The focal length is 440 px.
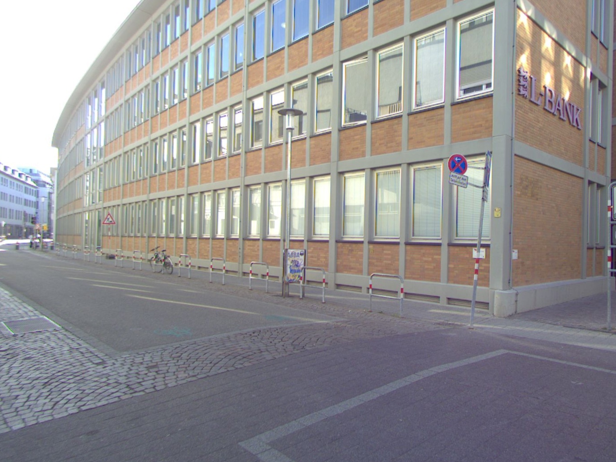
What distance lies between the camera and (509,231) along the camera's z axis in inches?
369

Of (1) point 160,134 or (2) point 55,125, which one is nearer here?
(1) point 160,134

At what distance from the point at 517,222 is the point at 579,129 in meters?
4.76

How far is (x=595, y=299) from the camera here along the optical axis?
11351mm

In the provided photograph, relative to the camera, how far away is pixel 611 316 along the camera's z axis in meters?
7.94

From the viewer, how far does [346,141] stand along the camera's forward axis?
13000 millimetres

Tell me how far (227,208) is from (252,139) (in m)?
2.90

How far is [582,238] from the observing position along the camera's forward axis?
499 inches

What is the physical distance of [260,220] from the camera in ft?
52.9

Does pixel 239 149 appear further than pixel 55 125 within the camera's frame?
No

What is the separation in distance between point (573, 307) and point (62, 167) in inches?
2258

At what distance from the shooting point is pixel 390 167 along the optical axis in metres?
11.9

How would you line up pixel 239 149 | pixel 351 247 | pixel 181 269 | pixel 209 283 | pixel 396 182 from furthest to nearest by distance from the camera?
pixel 181 269 > pixel 239 149 > pixel 209 283 > pixel 351 247 > pixel 396 182

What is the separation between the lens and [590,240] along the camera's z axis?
1298 cm

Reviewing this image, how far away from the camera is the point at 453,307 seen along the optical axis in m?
9.81

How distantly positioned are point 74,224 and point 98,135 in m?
12.2

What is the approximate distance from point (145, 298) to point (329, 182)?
6400 mm

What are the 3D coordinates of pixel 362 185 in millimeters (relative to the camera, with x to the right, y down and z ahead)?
(1585, -1269, 12685)

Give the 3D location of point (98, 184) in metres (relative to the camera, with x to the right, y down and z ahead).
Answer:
(-16.24, -3.47, 35.12)

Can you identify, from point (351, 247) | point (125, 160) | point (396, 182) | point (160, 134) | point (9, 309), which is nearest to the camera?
point (9, 309)

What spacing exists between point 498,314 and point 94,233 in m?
33.0

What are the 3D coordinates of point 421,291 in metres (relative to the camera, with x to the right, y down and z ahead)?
(2.82, 1.46, 10.91)

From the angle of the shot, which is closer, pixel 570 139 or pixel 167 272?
pixel 570 139
